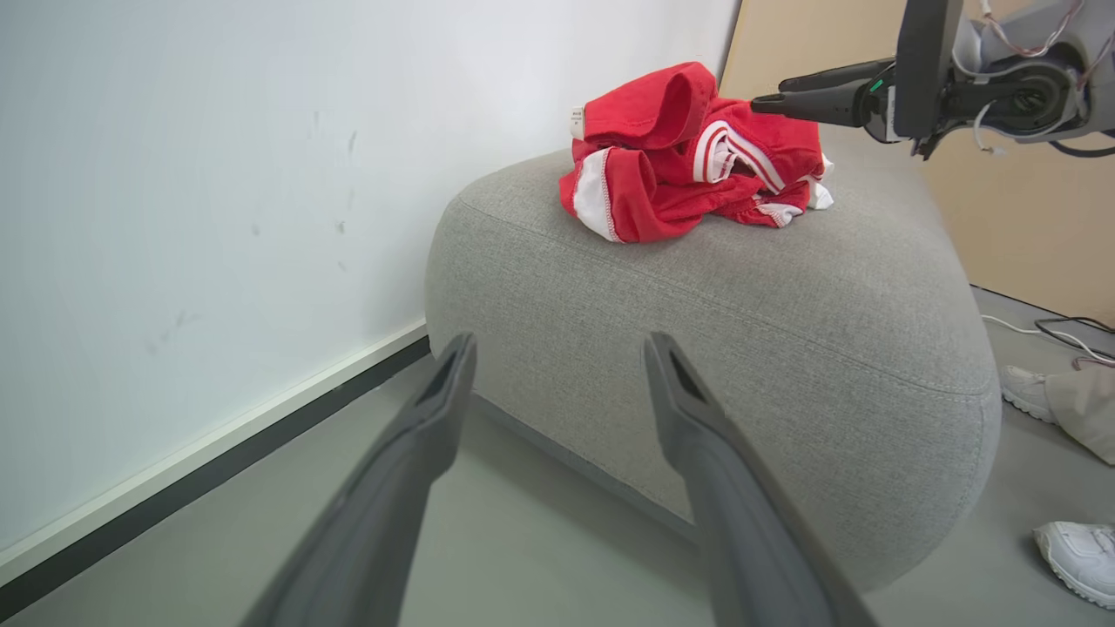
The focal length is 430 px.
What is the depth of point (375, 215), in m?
0.522
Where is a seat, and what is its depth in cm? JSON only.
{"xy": [740, 348], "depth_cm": 32.9}
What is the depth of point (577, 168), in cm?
37.6
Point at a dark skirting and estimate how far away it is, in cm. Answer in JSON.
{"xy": [218, 470], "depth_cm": 46.3}
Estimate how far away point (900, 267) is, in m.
0.365
